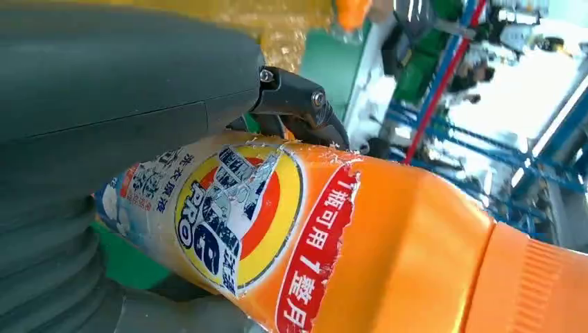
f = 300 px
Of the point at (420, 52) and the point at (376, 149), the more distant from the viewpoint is the point at (420, 52).
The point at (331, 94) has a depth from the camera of 28.5 in.
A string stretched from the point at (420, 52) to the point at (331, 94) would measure 65.6 in.
